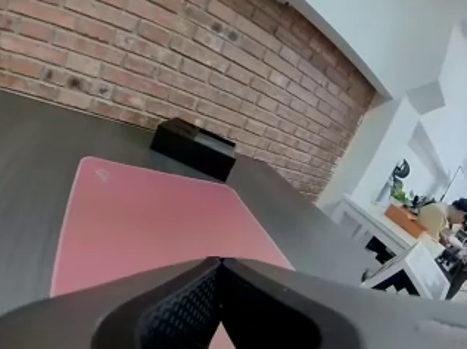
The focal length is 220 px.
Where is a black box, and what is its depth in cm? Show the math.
Pixel: (195, 147)
Opposite edges: (156, 129), (234, 165)
Apparent size = √((234 − 156)² + (165 − 129)²) = 86 px
Real size ≈ 24.8 cm
Depth = focal length × real size / apparent size = 220 × 24.8 / 86 = 63.4 cm
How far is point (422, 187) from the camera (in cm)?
251.4
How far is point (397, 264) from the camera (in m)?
0.16
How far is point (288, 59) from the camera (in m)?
0.90
